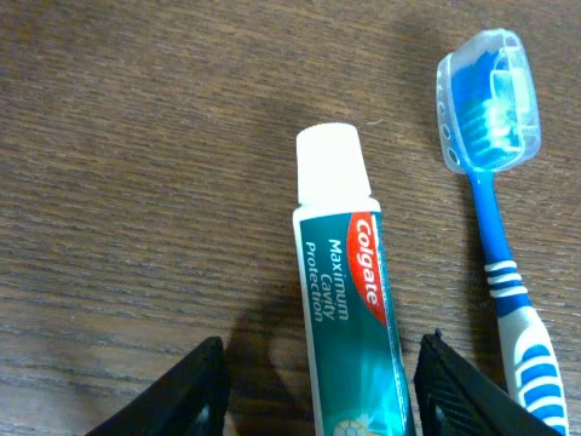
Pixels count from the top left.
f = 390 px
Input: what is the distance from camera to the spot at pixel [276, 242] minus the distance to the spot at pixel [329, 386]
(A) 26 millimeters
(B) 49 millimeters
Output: A
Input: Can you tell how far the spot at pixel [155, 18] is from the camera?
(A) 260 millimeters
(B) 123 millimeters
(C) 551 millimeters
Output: B
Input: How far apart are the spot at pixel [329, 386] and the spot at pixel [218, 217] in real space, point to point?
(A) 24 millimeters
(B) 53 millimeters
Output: B
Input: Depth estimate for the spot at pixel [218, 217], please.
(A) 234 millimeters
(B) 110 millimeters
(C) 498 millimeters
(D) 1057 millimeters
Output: B
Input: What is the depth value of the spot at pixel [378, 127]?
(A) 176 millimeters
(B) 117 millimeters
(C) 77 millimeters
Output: B
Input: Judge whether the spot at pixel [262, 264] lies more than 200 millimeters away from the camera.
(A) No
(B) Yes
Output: A
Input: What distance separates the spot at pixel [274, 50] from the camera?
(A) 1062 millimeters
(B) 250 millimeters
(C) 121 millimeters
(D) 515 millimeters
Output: C
